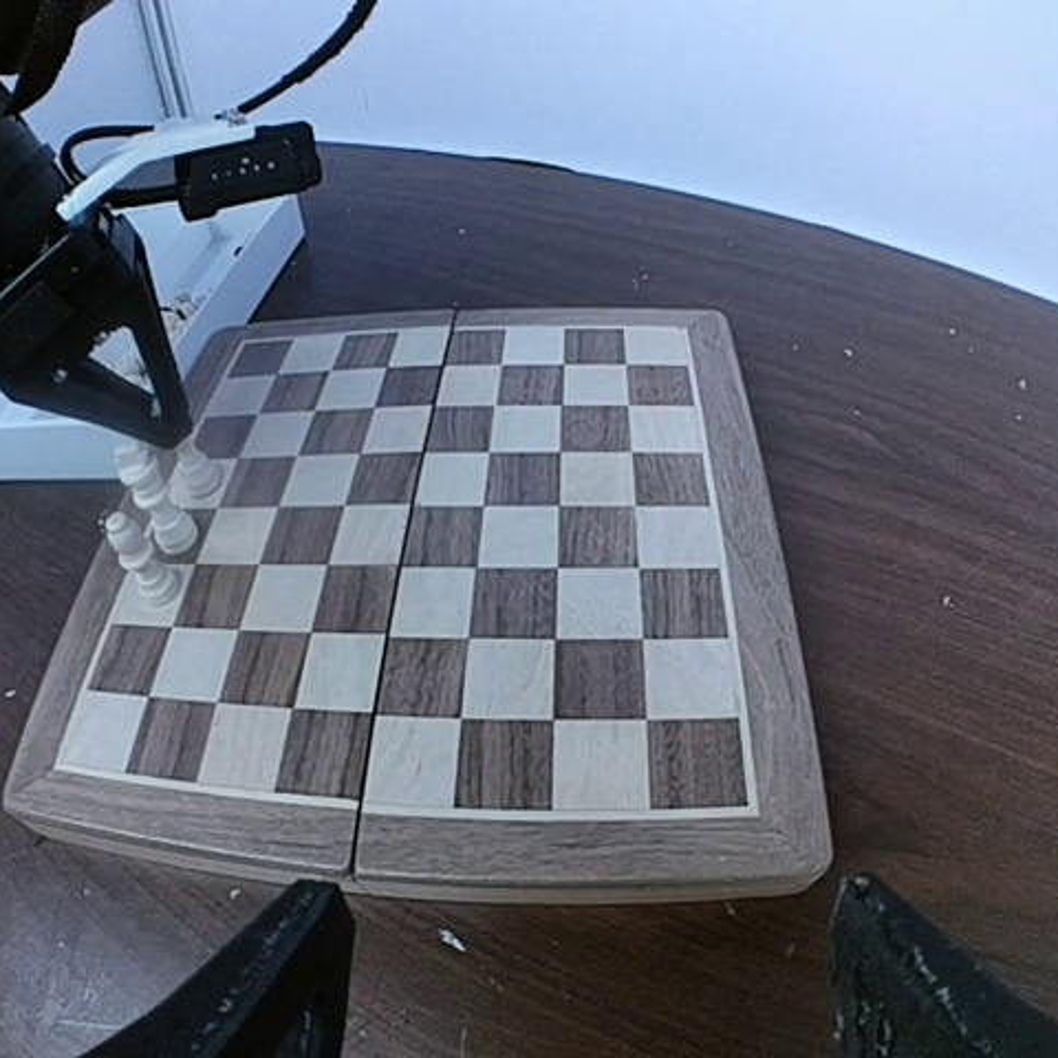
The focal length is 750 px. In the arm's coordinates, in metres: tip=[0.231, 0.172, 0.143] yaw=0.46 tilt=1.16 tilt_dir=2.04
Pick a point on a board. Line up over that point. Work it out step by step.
Board: at (477, 655)
Going straight down, the gripper lands at: (594, 1012)
Error right in the image ≈ -0.038 m
Error up in the image ≈ 0.113 m
Image right, in the arm's axes = (cos(yaw), sin(yaw)) = (cos(0.46), sin(0.46)) = (0.896, 0.444)
Image up, in the arm's axes = (-sin(yaw), cos(yaw)) = (-0.444, 0.896)
Move = error right * image right + error up * image up = -0.038 * (0.896, 0.444) + 0.113 * (-0.444, 0.896) = (-0.084, 0.084) m
New position = tip + move = (0.231, 0.172) + (-0.084, 0.084) = (0.147, 0.256) m
Length of the move = sqrt((-0.084)^2 + 0.084^2) = 0.119 m
Already lined up (within 0.02 m)? 0.119 >= 0.02, so no
